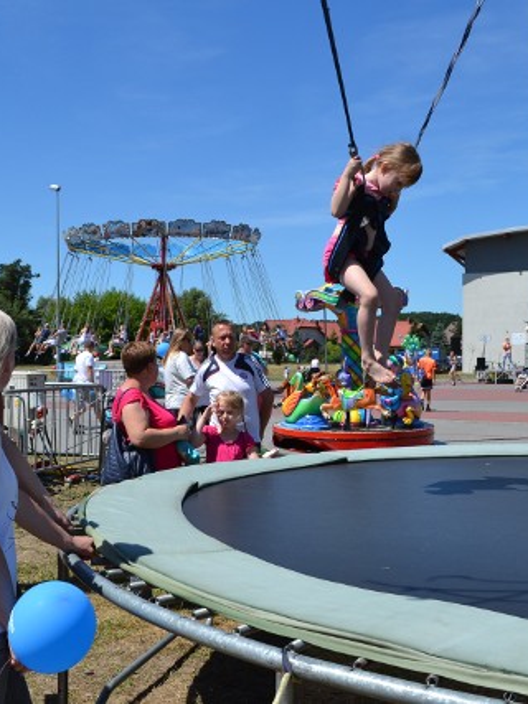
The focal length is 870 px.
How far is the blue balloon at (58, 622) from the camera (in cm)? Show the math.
Edges: (52, 580), (52, 674)
Physical size ≈ 16.2 cm
Size in pixels = 674 - 580 = 94 px
Distance from the camera = focal length · physical size / size in pixels = 870 · 16.2 / 94 = 149.9 cm
